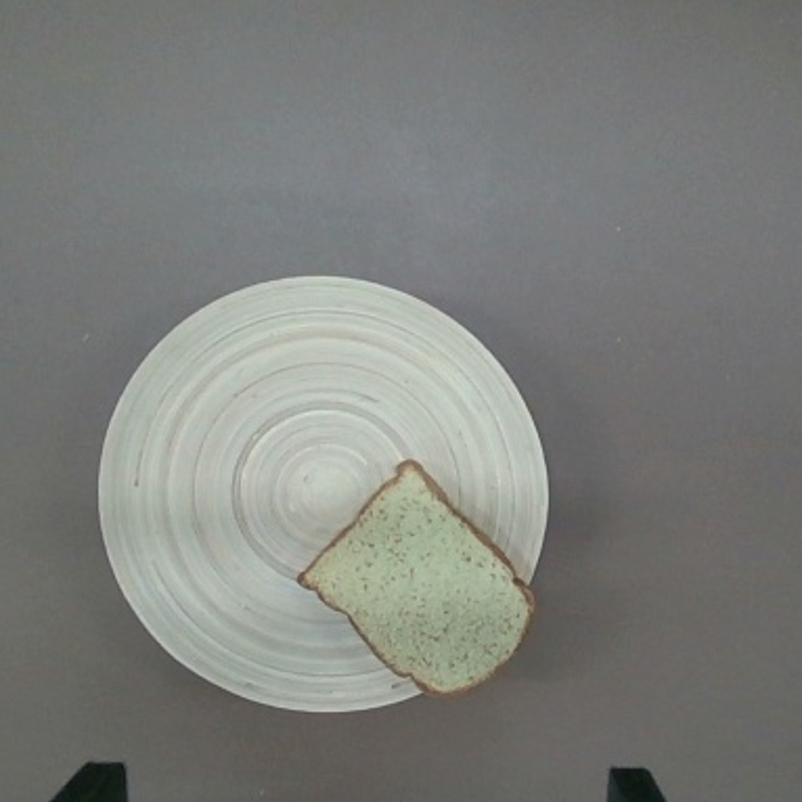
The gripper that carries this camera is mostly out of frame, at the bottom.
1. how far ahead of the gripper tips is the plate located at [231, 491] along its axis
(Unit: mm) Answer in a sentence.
The remaining forward travel before the fingers are even with the plate located at [231, 491] is 406 mm.
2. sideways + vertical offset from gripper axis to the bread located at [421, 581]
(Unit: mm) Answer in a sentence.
It's 9 mm to the right and 43 mm down in the gripper's frame.
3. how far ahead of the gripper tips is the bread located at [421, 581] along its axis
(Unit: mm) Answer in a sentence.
The remaining forward travel before the fingers are even with the bread located at [421, 581] is 385 mm.
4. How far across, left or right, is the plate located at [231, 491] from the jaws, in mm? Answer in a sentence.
Taken left-right from the claw, the plate located at [231, 491] is located 124 mm to the left.
